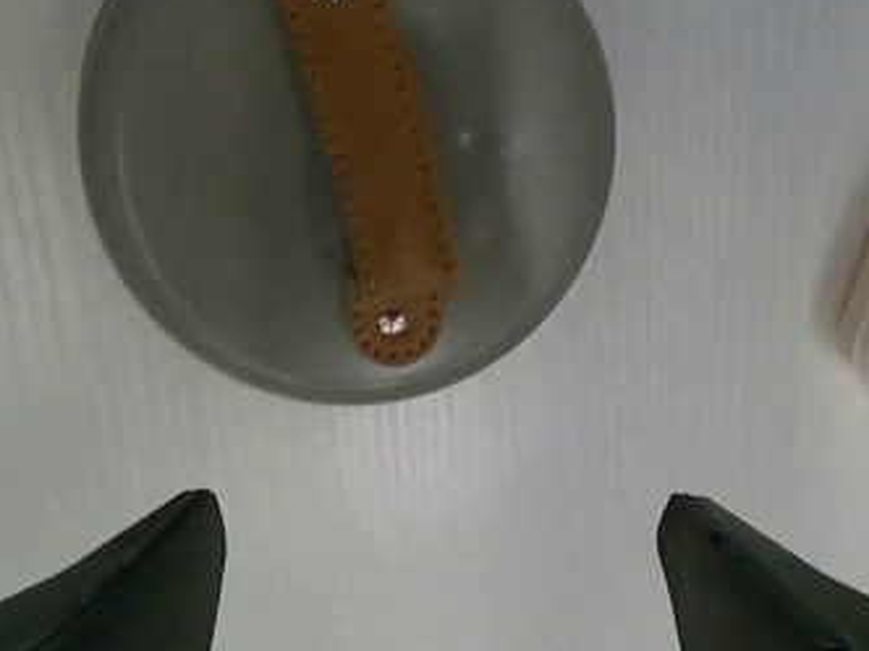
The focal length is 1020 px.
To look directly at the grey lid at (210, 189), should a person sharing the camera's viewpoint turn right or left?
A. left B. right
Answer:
A.
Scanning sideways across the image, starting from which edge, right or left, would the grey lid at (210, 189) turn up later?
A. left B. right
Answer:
B.
